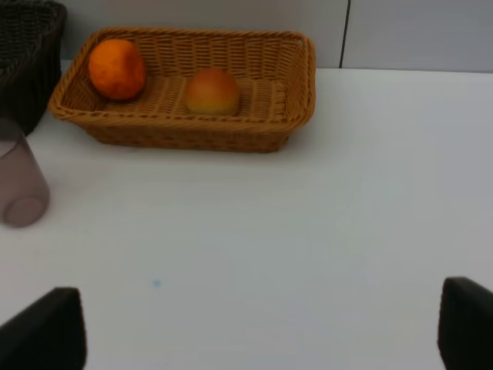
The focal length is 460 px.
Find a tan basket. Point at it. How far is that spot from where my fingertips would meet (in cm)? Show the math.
Where the fingertips would meet: pixel (263, 307), depth ≈ 12.0 cm
Tan basket: pixel (185, 135), depth ≈ 51.4 cm
Forward = object depth - fingertip depth = 51.4 - 12.0 = 39.4 cm
Right of the fingertips ≈ -7.1 cm
Down from the fingertips ≈ -9.0 cm
Total distance = √(forward² + right² + down²) = √(39.4² + (-7.1)² + (-9.0)²) = 41.0 cm
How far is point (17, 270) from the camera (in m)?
0.45
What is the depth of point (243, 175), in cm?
52.2
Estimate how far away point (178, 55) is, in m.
0.62
